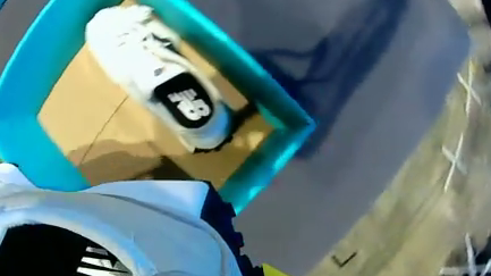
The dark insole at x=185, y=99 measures 4.6 cm across.
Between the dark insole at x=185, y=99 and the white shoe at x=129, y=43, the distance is 11.0 cm.
